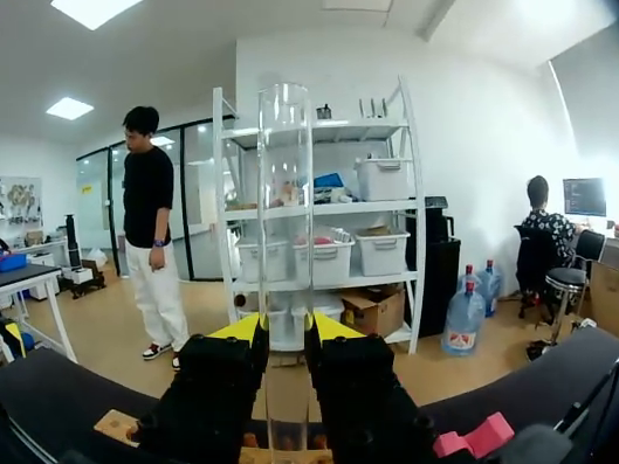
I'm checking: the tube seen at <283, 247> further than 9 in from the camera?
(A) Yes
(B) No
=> B
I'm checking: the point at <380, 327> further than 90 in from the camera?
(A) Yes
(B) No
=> B
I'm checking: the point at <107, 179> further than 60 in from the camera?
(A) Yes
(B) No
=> A
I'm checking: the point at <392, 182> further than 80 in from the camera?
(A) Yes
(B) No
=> B
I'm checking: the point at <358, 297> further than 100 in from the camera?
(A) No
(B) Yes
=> A
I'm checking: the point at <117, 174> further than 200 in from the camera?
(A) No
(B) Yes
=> A
